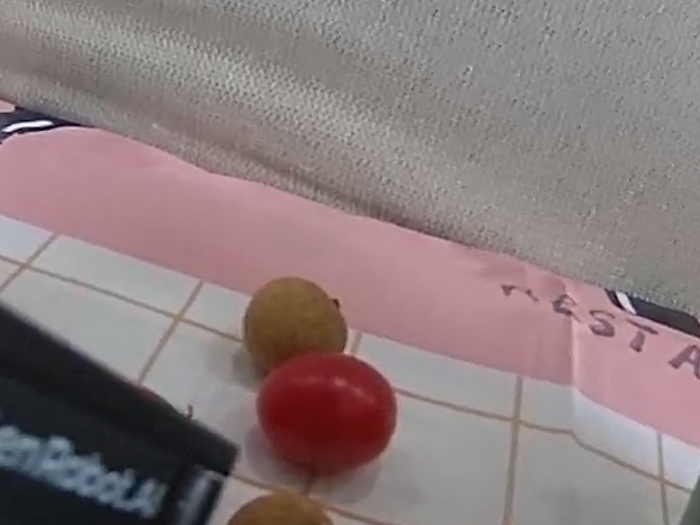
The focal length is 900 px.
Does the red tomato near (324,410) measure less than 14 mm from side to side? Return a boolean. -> False
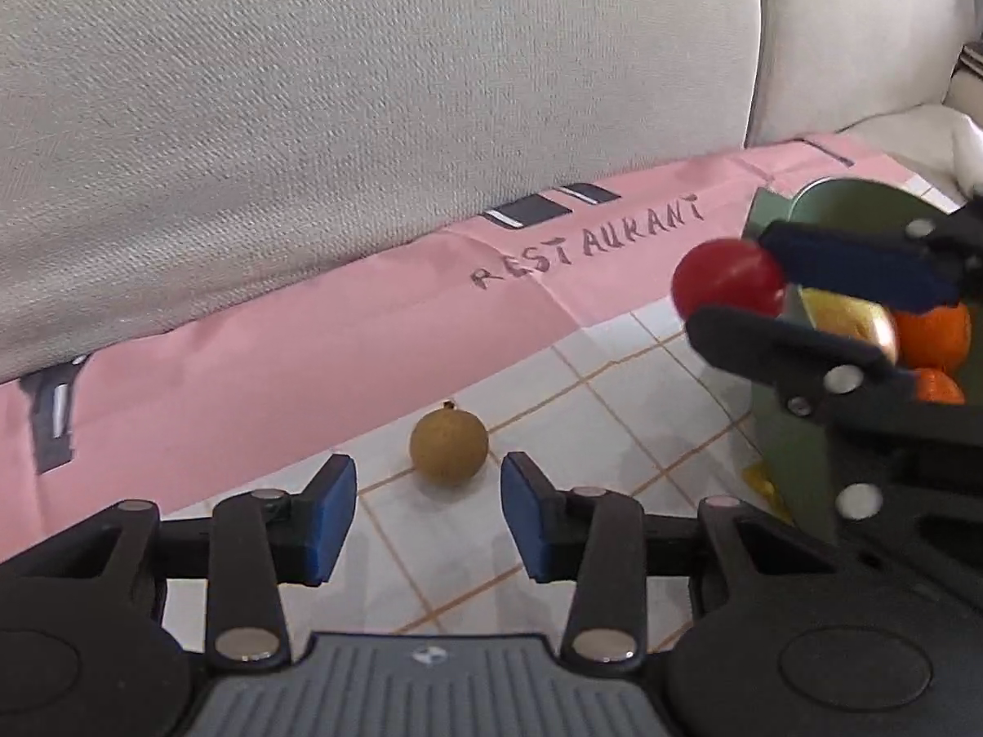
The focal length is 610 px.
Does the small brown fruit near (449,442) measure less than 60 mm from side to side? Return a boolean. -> True
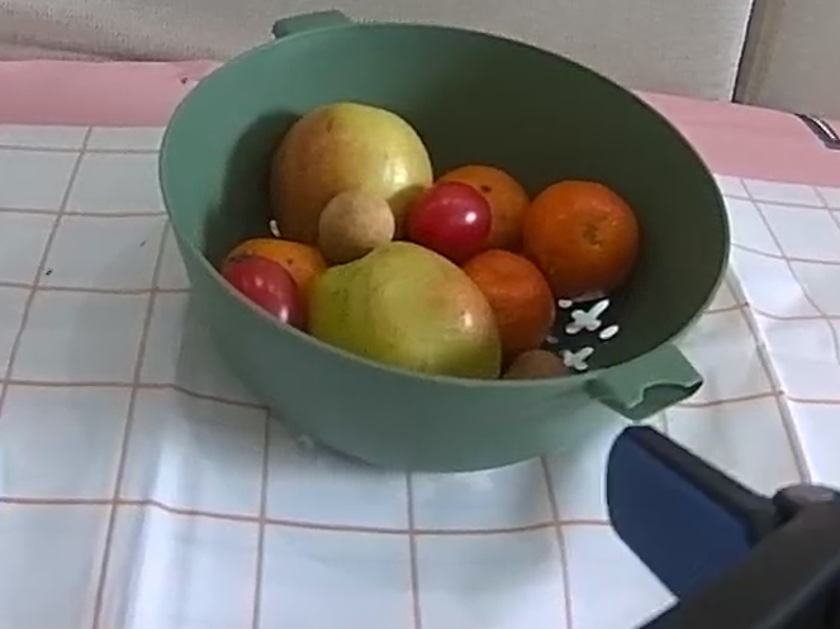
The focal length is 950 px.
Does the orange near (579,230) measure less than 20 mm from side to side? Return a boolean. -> False
